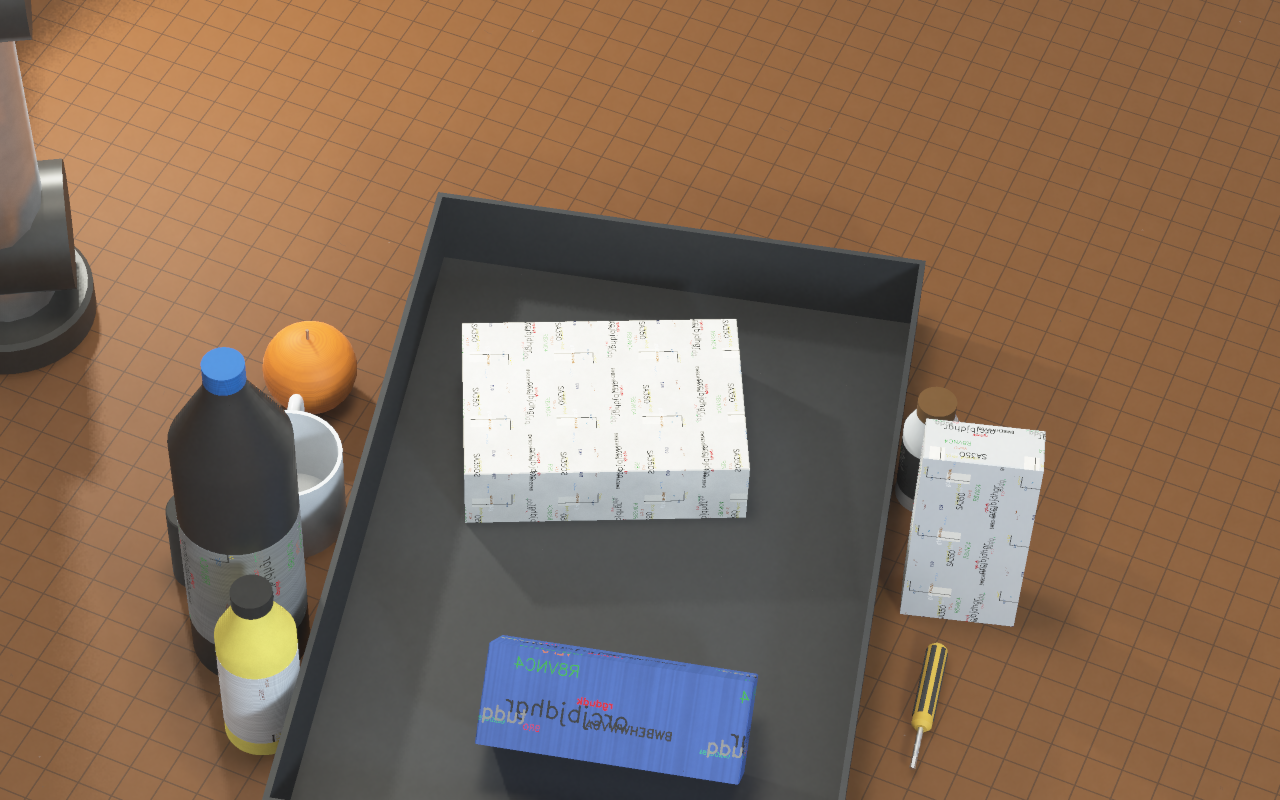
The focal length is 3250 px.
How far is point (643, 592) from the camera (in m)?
2.48
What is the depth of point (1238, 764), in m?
2.39
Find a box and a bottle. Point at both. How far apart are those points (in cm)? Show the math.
Box: at (616, 709), depth: about 231.3 cm
Bottle: at (255, 665), depth: about 229.0 cm
Offset across the image: about 25.6 cm
Depth offset = 231.3 - 229.0 = 2.3 cm
Total distance = sqrt(offset across the image^2 + depth offset^2) = sqrt(25.6^2 + 2.3^2) = 25.7 cm
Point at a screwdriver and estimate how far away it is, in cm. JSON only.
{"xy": [928, 694], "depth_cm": 240.8}
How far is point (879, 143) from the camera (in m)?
2.80
